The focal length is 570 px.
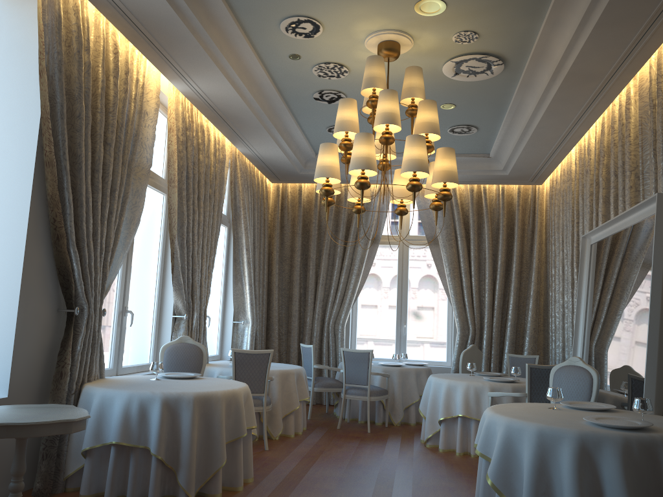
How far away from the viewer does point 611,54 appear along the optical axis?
5.39 meters

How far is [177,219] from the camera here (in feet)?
23.2

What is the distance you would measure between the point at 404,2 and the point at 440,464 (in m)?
4.64

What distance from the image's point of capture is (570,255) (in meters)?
8.48

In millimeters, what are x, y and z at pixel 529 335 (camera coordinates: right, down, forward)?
(3393, 1489, 9816)

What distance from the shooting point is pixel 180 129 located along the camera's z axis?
23.2 feet

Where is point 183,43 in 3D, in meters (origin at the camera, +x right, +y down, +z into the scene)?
(-1.43, -1.99, 5.56)

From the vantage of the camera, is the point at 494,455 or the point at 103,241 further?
the point at 103,241

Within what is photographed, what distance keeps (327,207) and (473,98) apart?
2694 millimetres

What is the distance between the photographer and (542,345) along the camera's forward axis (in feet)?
33.0

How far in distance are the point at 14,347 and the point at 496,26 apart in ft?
16.6

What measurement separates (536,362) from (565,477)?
5225 millimetres

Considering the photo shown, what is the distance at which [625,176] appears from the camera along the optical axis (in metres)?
6.38

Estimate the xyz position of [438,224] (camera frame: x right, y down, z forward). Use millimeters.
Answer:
(1925, -427, 10376)

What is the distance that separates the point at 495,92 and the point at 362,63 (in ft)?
5.86

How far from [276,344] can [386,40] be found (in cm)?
626

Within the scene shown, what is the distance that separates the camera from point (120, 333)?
6316 mm

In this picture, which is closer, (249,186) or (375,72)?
(375,72)

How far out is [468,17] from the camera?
5.36 metres

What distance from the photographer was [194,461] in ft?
14.8

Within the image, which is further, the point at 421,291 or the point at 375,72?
the point at 421,291

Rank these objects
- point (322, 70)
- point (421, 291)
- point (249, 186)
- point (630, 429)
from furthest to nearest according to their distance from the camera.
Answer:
point (421, 291) > point (249, 186) > point (322, 70) > point (630, 429)

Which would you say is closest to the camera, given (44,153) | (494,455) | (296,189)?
(494,455)
